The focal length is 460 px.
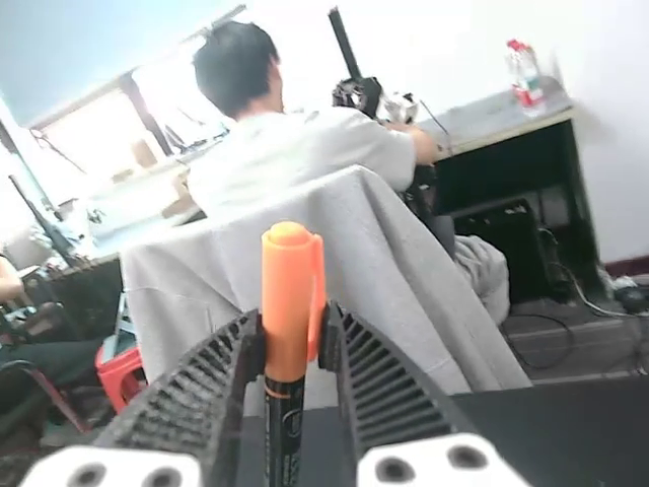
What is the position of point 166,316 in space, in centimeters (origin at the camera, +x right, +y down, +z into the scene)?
(-24.4, 12.3, 74.0)

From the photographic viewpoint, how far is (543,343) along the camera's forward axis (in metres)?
1.419

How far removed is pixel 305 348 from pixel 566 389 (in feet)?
1.296

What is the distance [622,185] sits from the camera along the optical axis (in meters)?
1.459

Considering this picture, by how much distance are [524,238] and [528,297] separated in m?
0.223

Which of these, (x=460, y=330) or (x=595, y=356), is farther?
(x=595, y=356)

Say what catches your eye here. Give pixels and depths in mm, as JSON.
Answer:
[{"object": "orange cap", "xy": [289, 304], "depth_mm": 120}]

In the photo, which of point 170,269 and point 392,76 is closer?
point 170,269

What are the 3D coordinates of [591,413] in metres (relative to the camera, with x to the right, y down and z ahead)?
(0.236, 0.150, 0.398)

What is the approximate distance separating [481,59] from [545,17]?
0.217 meters

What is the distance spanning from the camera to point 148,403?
3.55 inches

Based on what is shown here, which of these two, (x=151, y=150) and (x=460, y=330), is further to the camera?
(x=151, y=150)

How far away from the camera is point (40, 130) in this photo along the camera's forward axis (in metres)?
2.506

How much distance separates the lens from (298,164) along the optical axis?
78.4cm

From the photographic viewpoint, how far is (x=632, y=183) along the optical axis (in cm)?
144.5

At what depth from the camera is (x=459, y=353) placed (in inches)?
28.13

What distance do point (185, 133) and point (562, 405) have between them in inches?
86.03

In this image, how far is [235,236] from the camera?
67.3 cm
